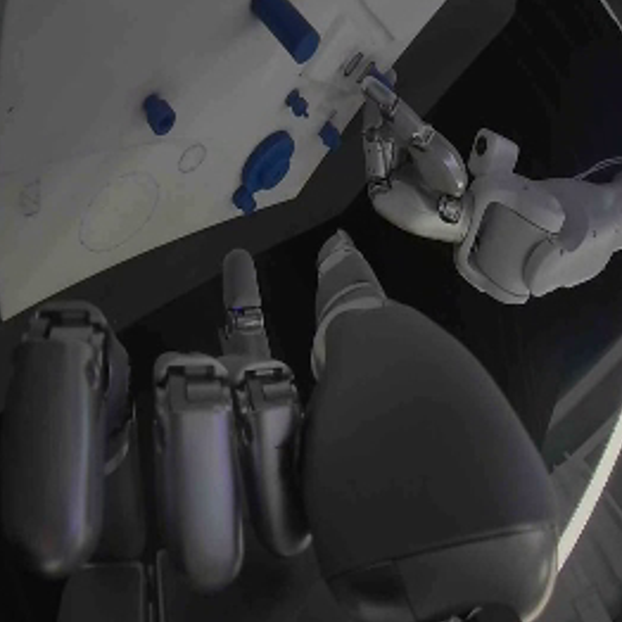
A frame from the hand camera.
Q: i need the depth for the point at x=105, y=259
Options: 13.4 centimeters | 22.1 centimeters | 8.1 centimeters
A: 22.1 centimeters
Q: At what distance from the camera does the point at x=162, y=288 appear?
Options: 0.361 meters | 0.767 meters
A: 0.361 meters
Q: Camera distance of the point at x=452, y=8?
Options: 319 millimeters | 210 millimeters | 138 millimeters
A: 319 millimeters
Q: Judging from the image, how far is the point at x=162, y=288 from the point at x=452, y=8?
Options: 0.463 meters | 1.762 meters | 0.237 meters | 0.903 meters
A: 0.463 meters
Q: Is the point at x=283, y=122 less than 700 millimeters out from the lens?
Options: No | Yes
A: Yes
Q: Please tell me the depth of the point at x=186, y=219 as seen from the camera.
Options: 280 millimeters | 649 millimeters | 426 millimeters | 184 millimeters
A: 280 millimeters
